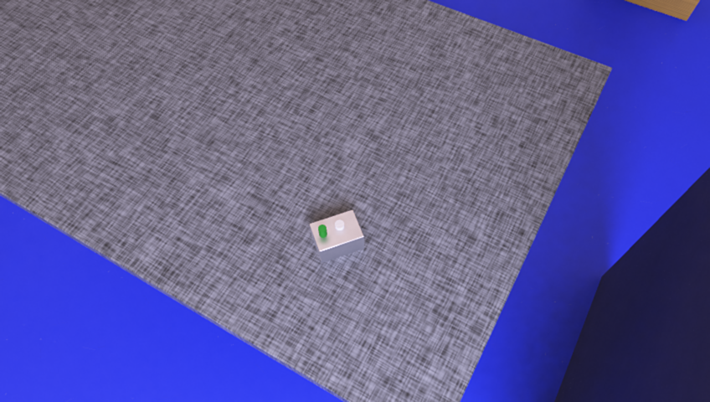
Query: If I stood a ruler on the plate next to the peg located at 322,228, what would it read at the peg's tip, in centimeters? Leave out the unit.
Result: 2
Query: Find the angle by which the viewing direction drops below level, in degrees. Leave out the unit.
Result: 60
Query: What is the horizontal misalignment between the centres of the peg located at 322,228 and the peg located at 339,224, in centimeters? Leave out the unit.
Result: 3
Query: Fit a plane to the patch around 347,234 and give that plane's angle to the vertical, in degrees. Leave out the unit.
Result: 90
